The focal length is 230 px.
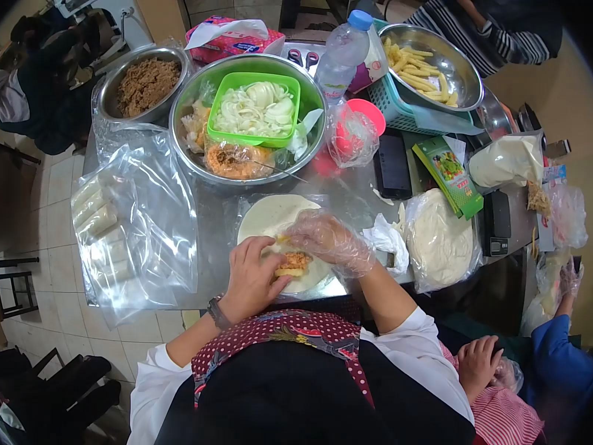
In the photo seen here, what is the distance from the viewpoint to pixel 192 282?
347mm

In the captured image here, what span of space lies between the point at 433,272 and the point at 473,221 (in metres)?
0.198

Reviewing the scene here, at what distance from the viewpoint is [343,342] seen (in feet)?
0.784

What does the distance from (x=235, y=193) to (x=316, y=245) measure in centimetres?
16.8

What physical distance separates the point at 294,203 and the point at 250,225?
8.5 centimetres

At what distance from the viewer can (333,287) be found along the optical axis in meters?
0.393

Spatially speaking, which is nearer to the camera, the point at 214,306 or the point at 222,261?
the point at 214,306

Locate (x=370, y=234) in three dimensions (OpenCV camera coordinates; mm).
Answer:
(138, 22, 411)

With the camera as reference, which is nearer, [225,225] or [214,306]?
[214,306]

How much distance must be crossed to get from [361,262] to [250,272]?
0.163 metres

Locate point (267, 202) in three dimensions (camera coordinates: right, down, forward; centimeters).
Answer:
(-5.0, -3.5, 39.4)

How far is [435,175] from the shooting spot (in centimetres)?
42.5

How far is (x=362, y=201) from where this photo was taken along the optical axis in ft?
1.389

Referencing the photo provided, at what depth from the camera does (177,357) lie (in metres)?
0.267

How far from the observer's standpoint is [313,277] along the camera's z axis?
38.6cm

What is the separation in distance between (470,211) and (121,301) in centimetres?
72.7

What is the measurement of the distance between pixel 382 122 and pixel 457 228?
29.5cm

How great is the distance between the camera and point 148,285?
324 millimetres

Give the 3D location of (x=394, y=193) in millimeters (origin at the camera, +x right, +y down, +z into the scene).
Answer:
(199, -60, 428)

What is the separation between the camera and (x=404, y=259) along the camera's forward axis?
15.73 inches
